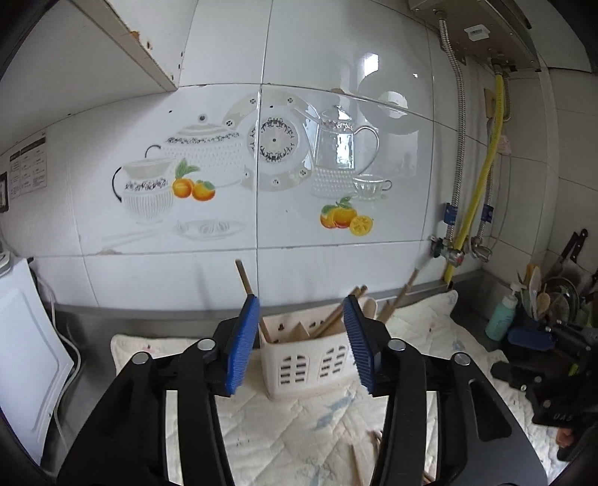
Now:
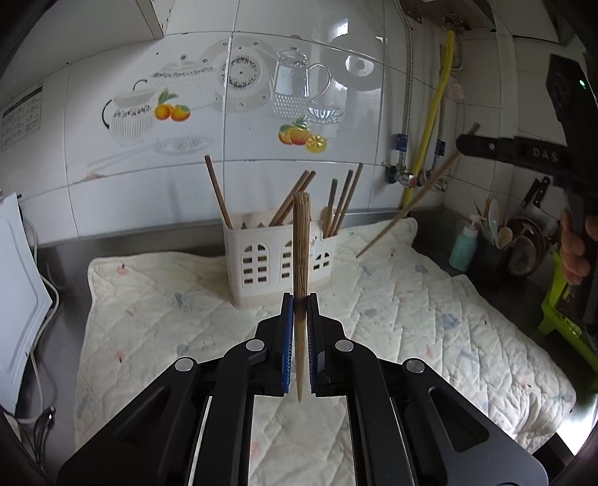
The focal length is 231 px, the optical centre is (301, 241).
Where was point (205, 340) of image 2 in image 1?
[239, 436]
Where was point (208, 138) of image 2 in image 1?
[238, 223]
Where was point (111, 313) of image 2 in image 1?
hidden
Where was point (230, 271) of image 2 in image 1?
[266, 373]
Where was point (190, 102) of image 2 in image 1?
[215, 178]
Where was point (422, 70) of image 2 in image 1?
[469, 122]
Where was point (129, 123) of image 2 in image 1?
[144, 199]
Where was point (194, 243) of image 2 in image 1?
hidden
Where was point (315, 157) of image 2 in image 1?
[361, 240]
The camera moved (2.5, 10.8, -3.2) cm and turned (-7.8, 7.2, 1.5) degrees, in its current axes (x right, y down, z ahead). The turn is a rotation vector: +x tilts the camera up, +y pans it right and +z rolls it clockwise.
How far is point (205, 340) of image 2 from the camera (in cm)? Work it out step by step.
Match in image 1: (239, 436)
Lens distortion: too large to triangulate
Depth by eye ≈ 29.3 cm
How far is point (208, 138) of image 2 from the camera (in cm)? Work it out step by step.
Match in image 1: (238, 223)
Lens distortion: too large to triangulate
Depth by eye ≈ 34.4 cm
